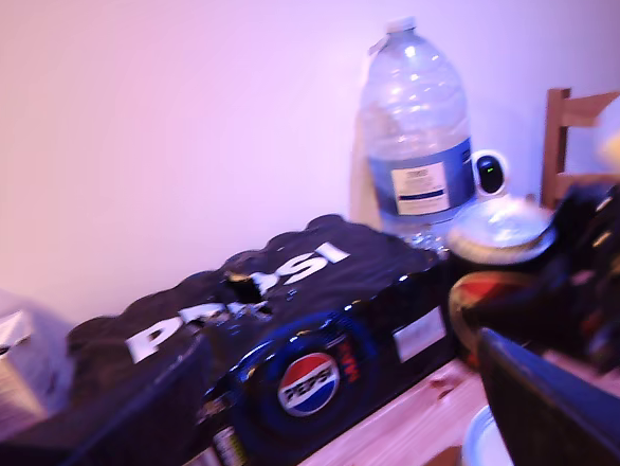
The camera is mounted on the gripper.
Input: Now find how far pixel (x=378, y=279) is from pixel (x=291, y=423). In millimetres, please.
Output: 162 mm.
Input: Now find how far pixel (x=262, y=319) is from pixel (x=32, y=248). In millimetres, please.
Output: 294 mm.
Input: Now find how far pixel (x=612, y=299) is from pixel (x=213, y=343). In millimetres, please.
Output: 333 mm.
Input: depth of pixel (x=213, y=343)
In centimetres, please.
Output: 45.2 cm.
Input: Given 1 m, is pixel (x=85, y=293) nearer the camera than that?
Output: Yes.
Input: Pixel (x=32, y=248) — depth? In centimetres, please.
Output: 56.3 cm.
